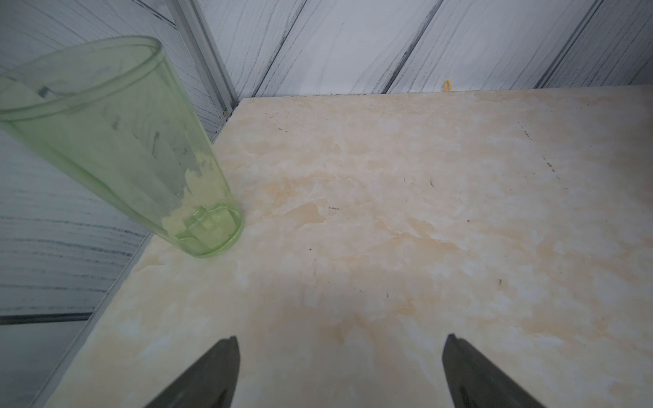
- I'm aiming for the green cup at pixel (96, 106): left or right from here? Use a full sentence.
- Horizontally, the green cup at pixel (96, 106) is offset from the gripper to the left.
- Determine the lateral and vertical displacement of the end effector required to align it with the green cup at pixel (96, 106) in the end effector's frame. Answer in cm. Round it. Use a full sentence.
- Aligning the claw with the green cup at pixel (96, 106) in the gripper's own frame takes 11 centimeters to the left and 8 centimeters up.
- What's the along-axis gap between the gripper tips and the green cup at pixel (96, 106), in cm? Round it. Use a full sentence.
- Along the gripper's pointing direction, the green cup at pixel (96, 106) lies ahead of the fingertips by 5 centimeters.
